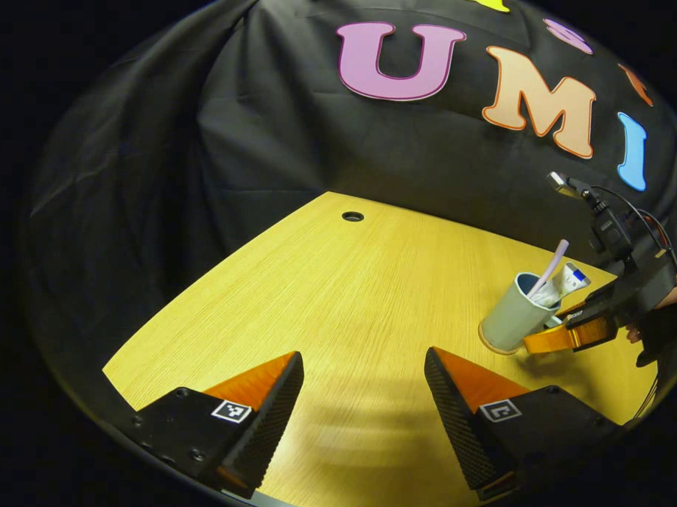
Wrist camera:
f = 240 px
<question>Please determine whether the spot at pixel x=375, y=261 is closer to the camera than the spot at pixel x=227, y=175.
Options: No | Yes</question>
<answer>Yes</answer>
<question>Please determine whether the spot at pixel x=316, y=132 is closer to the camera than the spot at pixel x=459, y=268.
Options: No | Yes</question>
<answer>No</answer>
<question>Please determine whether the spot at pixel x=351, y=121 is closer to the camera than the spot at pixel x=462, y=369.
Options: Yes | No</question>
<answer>No</answer>
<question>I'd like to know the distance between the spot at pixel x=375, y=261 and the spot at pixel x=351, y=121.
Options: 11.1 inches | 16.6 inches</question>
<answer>16.6 inches</answer>
